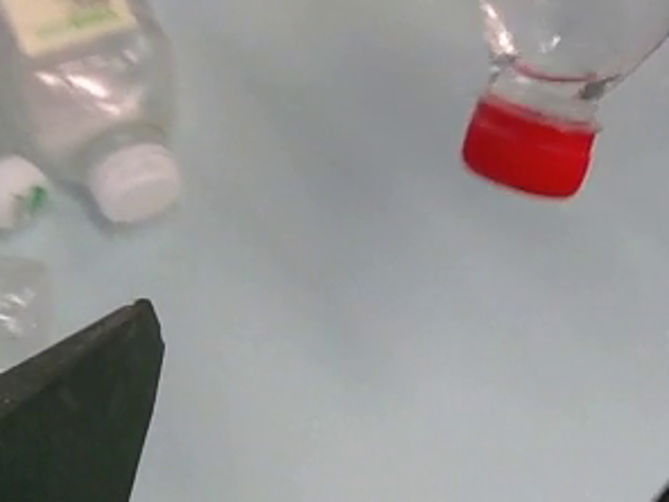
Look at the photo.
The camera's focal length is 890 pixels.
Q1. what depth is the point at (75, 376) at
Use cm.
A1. Its depth is about 12.3 centimetres.

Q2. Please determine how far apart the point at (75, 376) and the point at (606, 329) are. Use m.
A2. ~0.387 metres

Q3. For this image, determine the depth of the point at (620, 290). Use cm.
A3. The point at (620, 290) sits about 47.6 centimetres away.

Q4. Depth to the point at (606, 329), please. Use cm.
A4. That's 46.4 centimetres.

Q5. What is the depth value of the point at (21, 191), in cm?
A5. 41.4 centimetres or so.

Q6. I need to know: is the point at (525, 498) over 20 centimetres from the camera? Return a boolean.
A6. true

